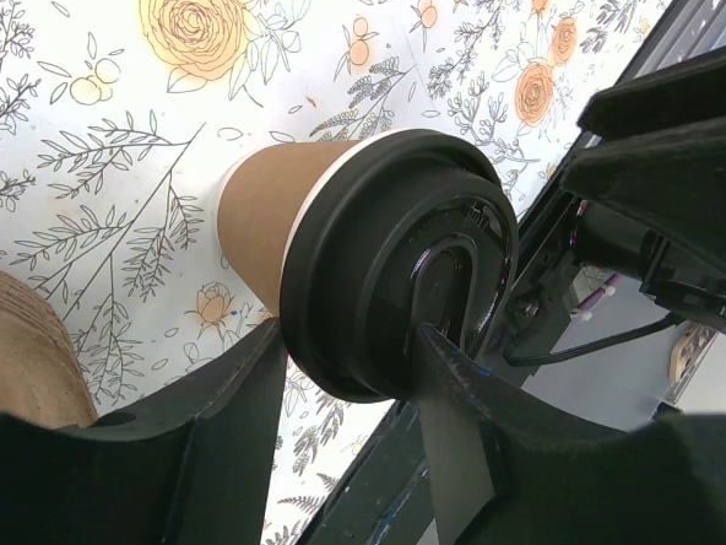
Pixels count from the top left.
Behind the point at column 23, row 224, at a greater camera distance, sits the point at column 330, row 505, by 15.2 centimetres.
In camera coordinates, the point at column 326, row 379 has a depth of 13.7 centimetres.
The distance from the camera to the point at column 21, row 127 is 15.6 centimetres.
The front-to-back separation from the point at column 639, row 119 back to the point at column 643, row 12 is 22.1 centimetres.
